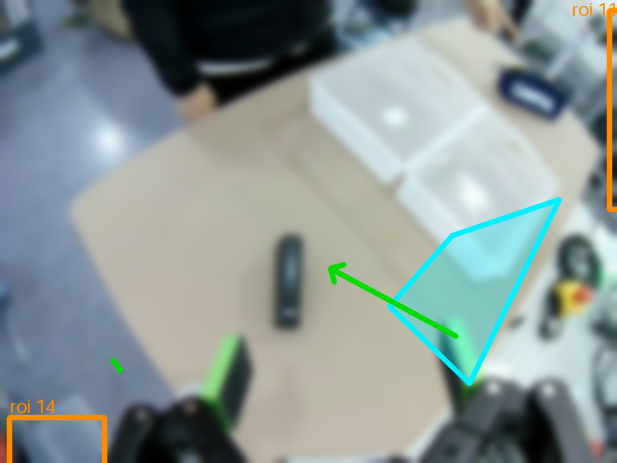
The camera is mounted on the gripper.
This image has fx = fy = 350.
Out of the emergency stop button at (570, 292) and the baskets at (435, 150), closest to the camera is the baskets.
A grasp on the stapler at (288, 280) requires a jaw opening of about 1.3 inches.
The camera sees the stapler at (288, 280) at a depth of 16.6 inches.
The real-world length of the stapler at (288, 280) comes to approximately 4.6 inches.
